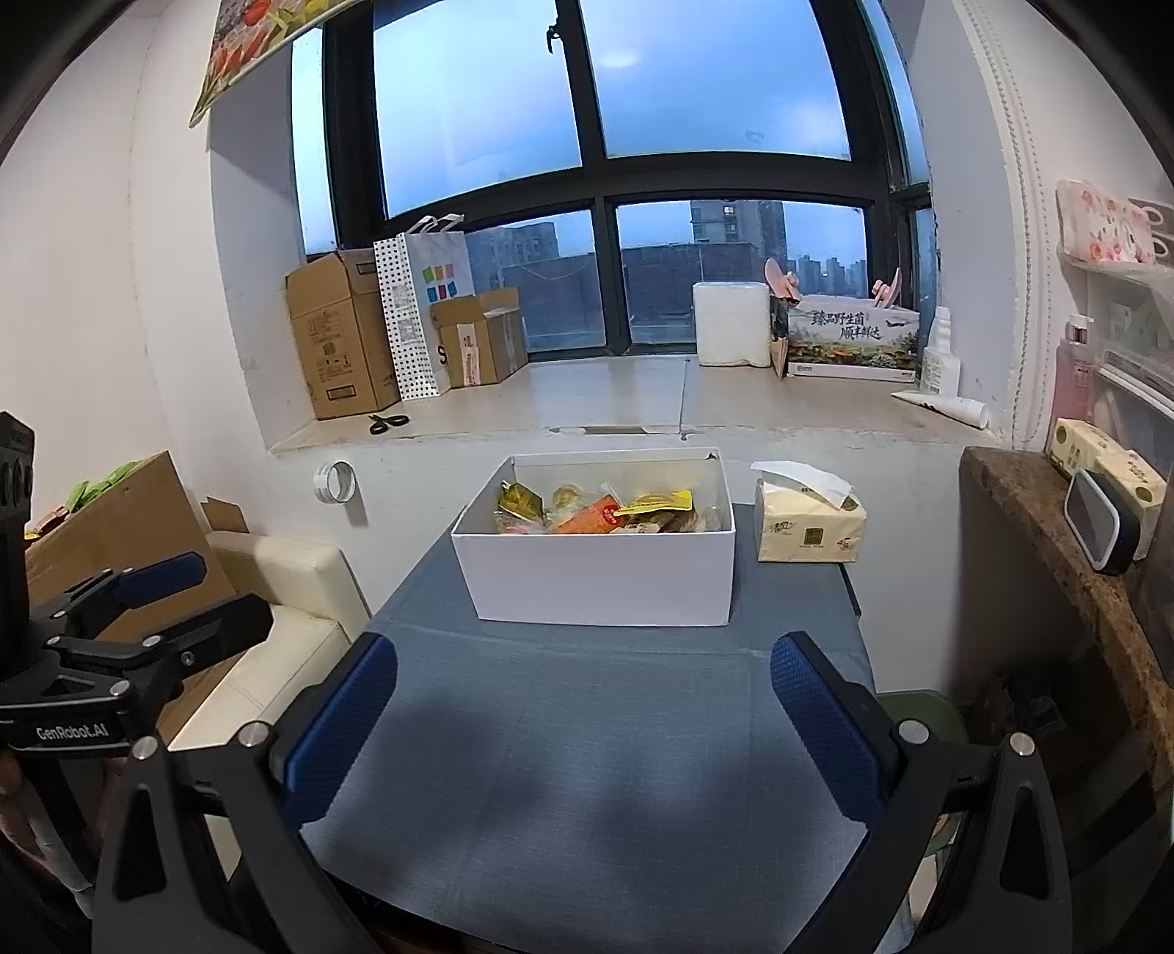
toward the white box at pixel x=569, y=577, the camera-relative depth direction for the windowsill at pixel x=650, y=392: closer
With the windowsill at pixel x=650, y=392 as reference, camera depth of the grey-blue cloth at pixel x=593, y=789: closer.
Considering only the image's vertical axis, the way the white box at pixel x=569, y=577 lies from the windowsill at pixel x=650, y=392 is down.
The grey-blue cloth at pixel x=593, y=789 is the target; the vertical direction the white box at pixel x=569, y=577 needs to travel in the image is down.
